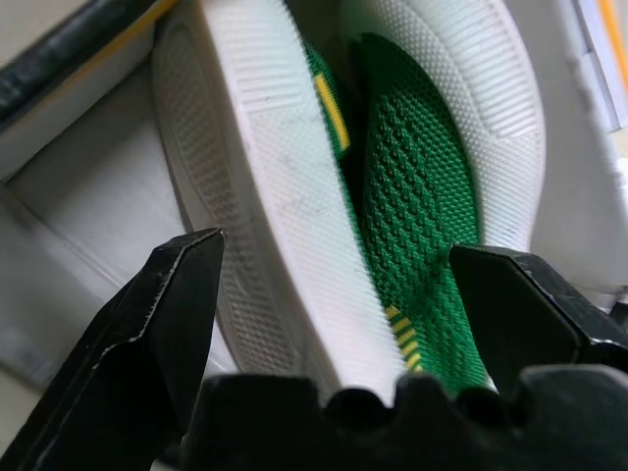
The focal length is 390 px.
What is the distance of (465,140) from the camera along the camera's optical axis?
96mm

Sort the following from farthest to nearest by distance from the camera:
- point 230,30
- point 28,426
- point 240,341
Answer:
point 240,341, point 230,30, point 28,426

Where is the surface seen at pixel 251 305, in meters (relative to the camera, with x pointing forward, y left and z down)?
(0.101, 0.015, 0.019)

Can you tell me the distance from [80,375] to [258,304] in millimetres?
49

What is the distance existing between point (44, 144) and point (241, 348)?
0.249 feet

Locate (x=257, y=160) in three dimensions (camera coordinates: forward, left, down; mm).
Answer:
(81, 11, -15)

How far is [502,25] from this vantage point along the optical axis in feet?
0.284

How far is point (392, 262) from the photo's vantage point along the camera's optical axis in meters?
0.103

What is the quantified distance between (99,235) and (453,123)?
10.1cm

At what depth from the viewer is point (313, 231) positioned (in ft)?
0.283

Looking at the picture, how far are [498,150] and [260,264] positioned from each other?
0.213 feet

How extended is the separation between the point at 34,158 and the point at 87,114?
1.8 centimetres

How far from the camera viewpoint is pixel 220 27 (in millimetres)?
77

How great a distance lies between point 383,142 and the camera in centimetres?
9.7

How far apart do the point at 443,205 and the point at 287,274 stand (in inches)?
1.75

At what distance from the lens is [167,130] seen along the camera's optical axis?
11.2 centimetres

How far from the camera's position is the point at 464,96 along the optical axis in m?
0.091

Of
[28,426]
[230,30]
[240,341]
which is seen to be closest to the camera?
[28,426]

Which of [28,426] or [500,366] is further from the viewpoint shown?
[500,366]

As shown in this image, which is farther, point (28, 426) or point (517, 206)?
point (517, 206)

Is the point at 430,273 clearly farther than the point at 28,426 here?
Yes

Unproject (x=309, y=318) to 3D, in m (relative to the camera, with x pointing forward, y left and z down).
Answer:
(0.086, 0.000, 0.018)

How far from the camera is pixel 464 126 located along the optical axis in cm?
9.4
